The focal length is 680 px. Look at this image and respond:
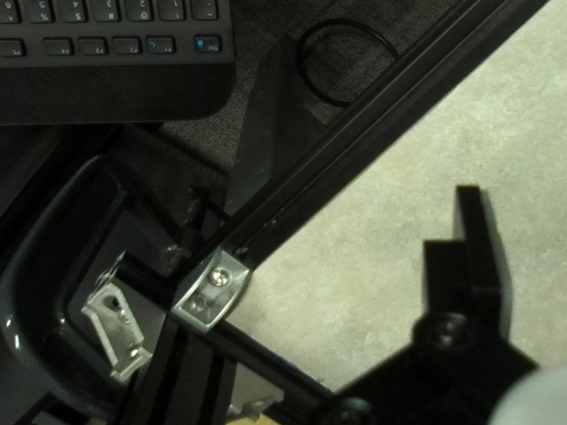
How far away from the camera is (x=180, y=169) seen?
3.696 feet

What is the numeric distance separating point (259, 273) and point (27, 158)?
1.678 ft

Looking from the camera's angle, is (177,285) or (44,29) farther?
(44,29)

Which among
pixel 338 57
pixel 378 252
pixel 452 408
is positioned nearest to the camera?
pixel 452 408

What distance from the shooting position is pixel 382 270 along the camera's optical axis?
0.312 meters

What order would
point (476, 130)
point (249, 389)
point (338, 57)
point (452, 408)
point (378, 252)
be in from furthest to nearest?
1. point (338, 57)
2. point (249, 389)
3. point (378, 252)
4. point (476, 130)
5. point (452, 408)

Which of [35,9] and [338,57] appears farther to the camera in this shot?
[338,57]

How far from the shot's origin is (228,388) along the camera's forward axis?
314 millimetres

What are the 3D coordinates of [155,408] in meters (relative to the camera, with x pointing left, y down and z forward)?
(0.049, 0.077, 0.282)

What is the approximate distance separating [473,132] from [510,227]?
52mm

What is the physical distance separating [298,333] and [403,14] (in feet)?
3.225

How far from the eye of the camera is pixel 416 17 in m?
1.198

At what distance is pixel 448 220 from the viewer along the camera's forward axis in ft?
0.976

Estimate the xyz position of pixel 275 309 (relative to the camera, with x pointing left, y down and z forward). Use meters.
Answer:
(0.003, 0.045, 0.325)

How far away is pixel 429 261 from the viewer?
0.131m

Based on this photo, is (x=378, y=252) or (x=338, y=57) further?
(x=338, y=57)

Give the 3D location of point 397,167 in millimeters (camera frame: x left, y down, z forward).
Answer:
(-48, -19, 285)

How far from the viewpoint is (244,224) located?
31.3 cm

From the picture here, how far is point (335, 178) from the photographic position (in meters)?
0.292

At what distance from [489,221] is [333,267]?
18.6 centimetres

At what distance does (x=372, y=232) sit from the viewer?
0.302 meters

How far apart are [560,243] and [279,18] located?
1.006 m
